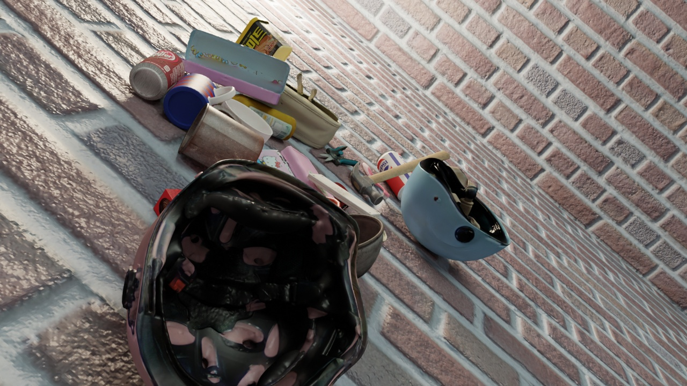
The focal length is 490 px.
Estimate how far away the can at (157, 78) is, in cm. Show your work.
Edges: (176, 53), (137, 94)
True size: about 9.8 cm
Size in the image = sqrt((176 - 137)^2 + (94 - 53)^2) = 57 px
Depth = focal length * true size / size in the image = 490 * 9.8 / 57 = 84.2 cm
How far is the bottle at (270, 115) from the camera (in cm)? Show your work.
Edges: (232, 98), (296, 127)
True size: about 14.2 cm
Size in the image = sqrt((296 - 232)^2 + (127 - 98)^2) = 70 px
Depth = focal length * true size / size in the image = 490 * 14.2 / 70 = 99.4 cm
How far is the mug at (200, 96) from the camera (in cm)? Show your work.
Edges: (177, 127), (232, 87)
True size: about 11.7 cm
Size in the image = sqrt((232 - 177)^2 + (127 - 87)^2) = 68 px
Depth = focal length * true size / size in the image = 490 * 11.7 / 68 = 84.3 cm
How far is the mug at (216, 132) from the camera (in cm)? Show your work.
Edges: (191, 125), (255, 161)
True size: about 11.8 cm
Size in the image = sqrt((255 - 191)^2 + (161 - 125)^2) = 73 px
Depth = focal length * true size / size in the image = 490 * 11.8 / 73 = 79.2 cm
